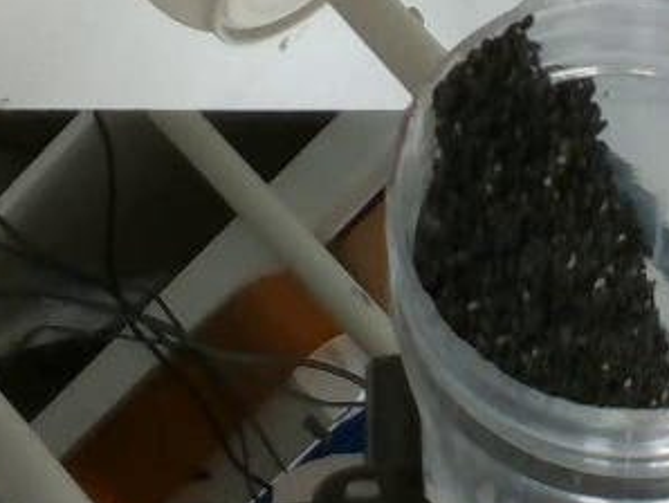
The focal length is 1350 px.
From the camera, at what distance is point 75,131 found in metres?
1.424

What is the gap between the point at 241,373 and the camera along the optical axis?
1367 millimetres

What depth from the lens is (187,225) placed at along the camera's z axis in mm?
1652

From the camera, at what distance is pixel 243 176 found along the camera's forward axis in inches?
51.03

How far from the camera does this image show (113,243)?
5.126ft

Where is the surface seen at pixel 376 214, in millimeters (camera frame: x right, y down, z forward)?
(45, -40, 1463)

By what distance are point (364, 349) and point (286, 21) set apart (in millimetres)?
898

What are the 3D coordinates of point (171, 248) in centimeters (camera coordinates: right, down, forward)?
(-19.9, -0.4, 167.7)

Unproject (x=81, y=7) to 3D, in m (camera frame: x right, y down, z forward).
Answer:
(-0.084, -0.082, 0.461)

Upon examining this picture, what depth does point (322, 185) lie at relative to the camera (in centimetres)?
133.4

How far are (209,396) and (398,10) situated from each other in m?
1.077

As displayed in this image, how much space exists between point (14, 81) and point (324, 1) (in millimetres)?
144

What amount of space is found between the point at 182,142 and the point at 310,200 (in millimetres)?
136

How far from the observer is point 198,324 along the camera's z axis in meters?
1.385

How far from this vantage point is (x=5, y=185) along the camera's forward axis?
1634 mm

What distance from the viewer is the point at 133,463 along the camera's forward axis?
1406mm
